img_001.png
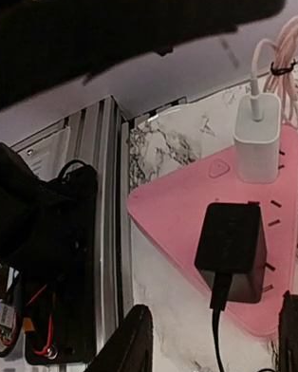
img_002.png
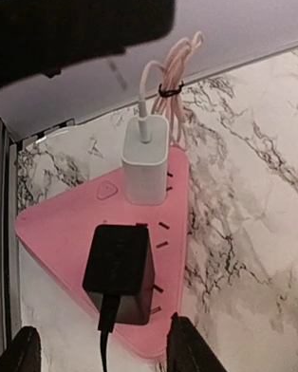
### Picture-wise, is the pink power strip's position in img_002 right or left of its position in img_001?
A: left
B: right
A

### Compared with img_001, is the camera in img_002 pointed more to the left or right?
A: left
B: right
B

